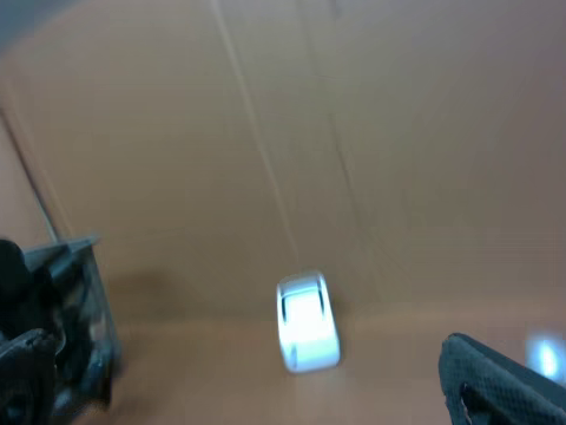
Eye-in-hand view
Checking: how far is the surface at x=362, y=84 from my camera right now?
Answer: Around 602 mm.
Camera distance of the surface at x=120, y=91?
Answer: It's 780 mm away.
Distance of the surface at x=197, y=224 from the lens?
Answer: Depth: 817 mm.
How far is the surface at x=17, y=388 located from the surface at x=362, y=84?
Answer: I'd say 605 mm.
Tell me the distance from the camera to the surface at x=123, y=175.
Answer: About 853 mm.
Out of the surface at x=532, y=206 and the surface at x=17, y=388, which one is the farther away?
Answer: The surface at x=532, y=206, by depth.
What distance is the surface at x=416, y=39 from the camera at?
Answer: The surface at x=416, y=39 sits about 556 mm away.
